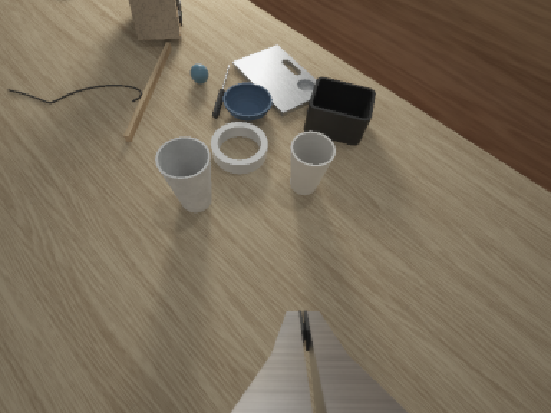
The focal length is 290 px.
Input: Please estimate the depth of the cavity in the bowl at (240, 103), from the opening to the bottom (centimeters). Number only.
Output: 2.7
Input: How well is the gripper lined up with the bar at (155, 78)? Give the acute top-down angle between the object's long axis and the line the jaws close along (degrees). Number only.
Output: 84
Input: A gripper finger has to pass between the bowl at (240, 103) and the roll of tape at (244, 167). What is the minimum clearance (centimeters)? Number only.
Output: 1.0
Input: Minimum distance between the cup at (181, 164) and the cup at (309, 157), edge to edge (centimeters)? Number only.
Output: 11.6
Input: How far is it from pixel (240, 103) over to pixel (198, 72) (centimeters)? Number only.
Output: 10.1
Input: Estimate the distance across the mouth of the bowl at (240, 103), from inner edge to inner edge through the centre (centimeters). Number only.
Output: 8.6
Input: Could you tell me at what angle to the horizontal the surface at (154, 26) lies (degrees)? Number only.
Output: 62
